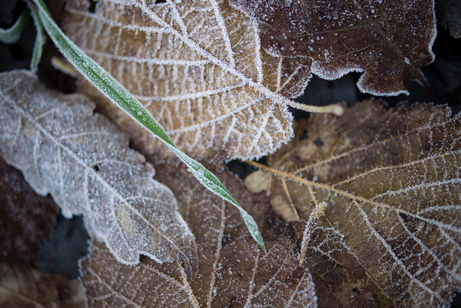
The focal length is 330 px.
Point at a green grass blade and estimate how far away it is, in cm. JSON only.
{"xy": [37, 40], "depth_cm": 11.1}
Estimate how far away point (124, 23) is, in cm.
9.9
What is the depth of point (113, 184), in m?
0.098
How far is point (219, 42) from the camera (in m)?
0.089
